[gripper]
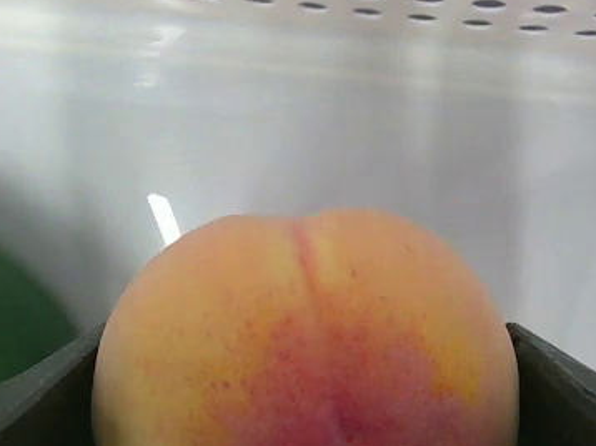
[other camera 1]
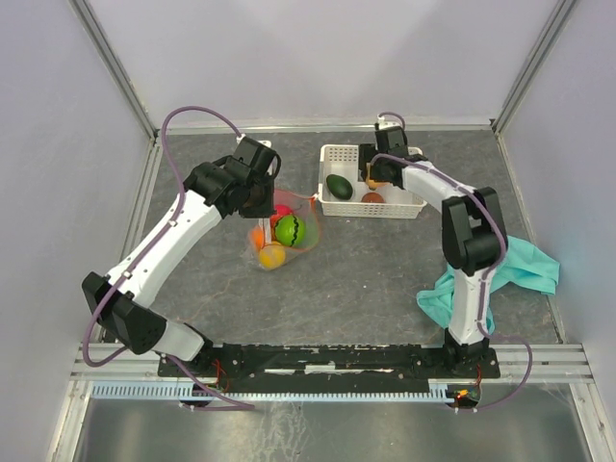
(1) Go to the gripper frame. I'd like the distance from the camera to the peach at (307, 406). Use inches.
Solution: 3.6
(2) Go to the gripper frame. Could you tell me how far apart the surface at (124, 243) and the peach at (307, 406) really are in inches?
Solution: 5.3
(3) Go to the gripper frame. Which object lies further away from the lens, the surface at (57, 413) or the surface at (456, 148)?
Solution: surface at (456, 148)
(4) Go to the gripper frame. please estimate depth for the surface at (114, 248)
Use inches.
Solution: 8.4
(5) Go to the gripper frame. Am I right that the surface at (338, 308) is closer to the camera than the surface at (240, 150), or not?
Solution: yes
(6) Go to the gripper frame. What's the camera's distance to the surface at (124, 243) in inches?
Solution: 8.4
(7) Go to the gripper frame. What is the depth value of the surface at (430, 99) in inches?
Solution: 7.9
